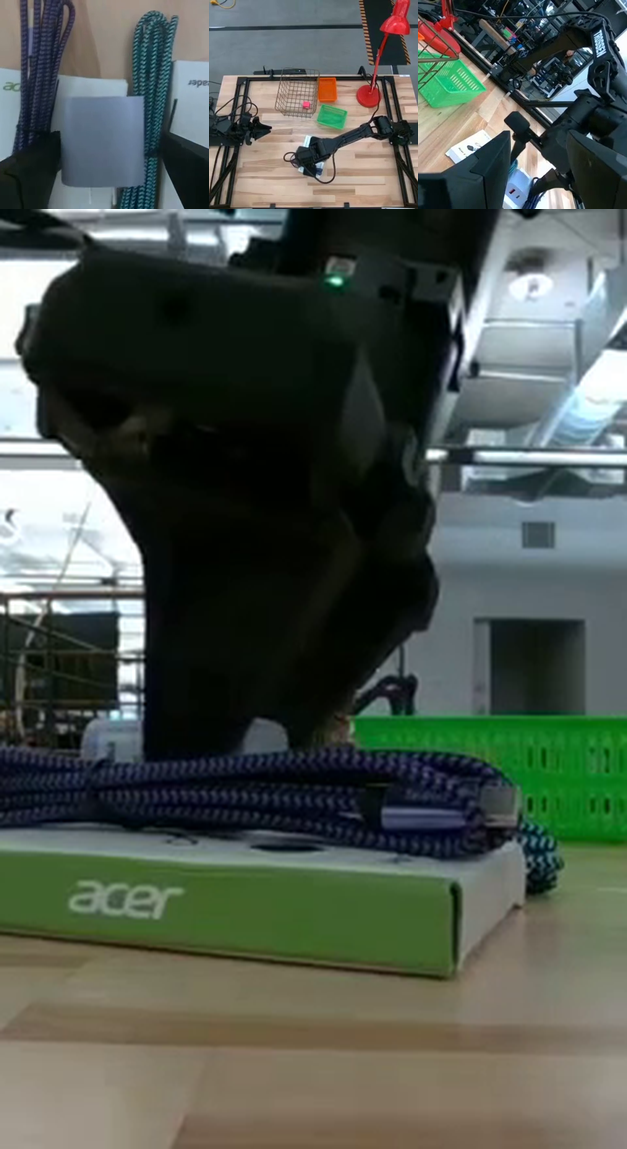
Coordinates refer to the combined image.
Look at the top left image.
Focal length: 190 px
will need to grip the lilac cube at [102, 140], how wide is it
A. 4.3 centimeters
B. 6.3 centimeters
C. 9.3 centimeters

A

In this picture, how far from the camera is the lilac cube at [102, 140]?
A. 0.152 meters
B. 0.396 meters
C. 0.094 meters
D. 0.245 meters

C

